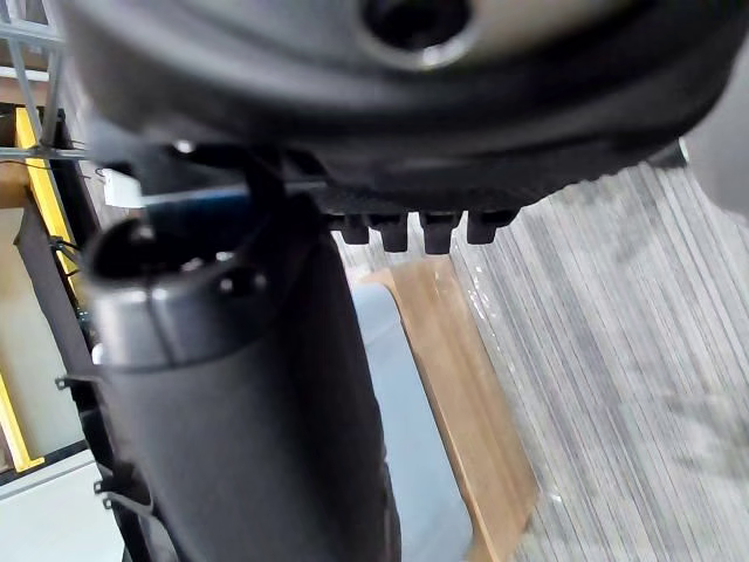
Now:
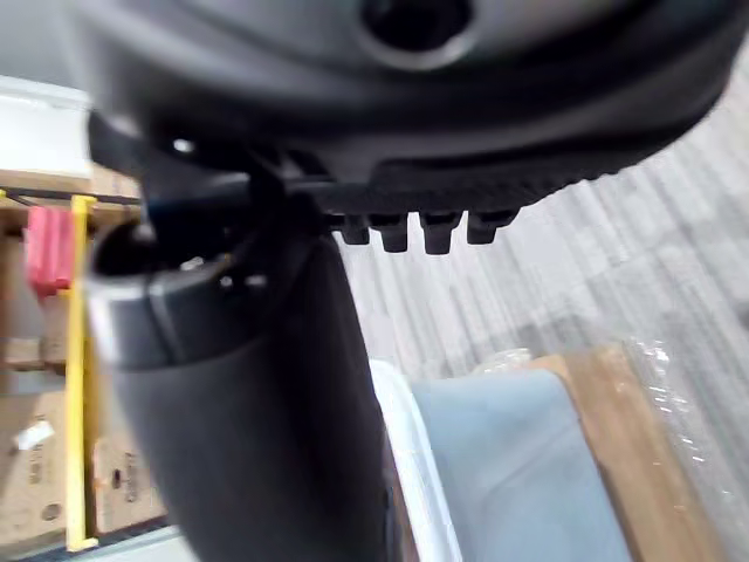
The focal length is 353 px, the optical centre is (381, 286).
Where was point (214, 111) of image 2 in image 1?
on the gripper
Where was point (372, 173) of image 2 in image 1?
on the gripper
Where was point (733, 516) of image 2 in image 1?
[513, 382]
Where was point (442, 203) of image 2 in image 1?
on the gripper
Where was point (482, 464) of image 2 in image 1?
hidden
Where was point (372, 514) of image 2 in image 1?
on the gripper
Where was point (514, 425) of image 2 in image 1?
hidden
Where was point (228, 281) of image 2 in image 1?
on the gripper
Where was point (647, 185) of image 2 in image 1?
hidden
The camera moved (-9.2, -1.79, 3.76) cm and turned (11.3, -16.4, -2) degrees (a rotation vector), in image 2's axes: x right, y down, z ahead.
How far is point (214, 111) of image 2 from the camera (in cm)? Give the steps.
In image 1: it moves with the camera, so can't triangulate
Depth by eye ≈ 5.1 cm
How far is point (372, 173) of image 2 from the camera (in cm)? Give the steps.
In image 1: it moves with the camera, so can't triangulate
Depth by eye ≈ 6.4 cm
